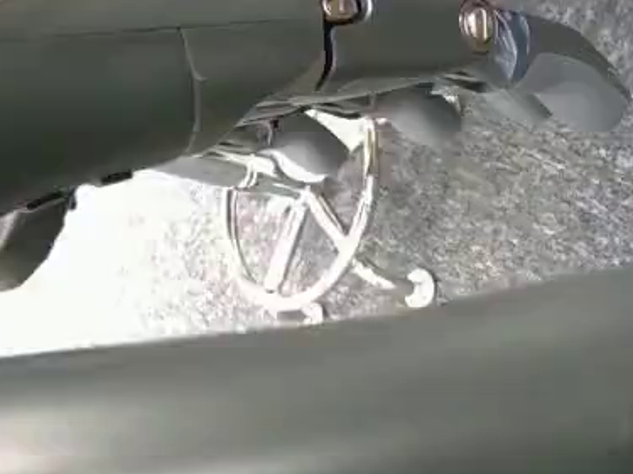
[request] Looking at this photo, what's the depth of the spot at pixel [578, 198]?
[reply] 643 millimeters
[request] depth check: the spot at pixel [311, 237] vs the spot at pixel [76, 328], which is farther
[reply] The spot at pixel [76, 328]
[request] how far is the spot at pixel [206, 216] from the spot at pixel [318, 296] in real life
[reply] 363 millimeters
